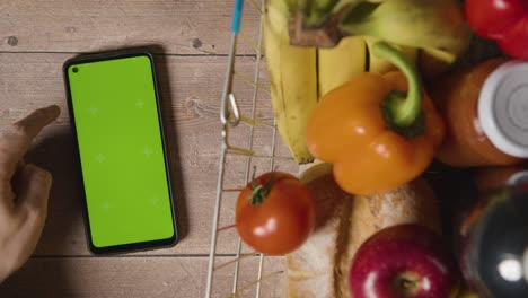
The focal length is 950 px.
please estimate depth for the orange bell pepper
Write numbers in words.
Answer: twenty-five inches
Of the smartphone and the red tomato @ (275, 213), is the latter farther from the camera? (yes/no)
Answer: no
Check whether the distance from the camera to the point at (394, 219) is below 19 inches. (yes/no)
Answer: no
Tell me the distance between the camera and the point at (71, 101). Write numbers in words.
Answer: thirty-two inches
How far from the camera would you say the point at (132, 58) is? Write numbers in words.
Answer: thirty-one inches
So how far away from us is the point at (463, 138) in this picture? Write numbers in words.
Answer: twenty-five inches
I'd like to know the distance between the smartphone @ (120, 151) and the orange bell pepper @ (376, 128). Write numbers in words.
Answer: eleven inches
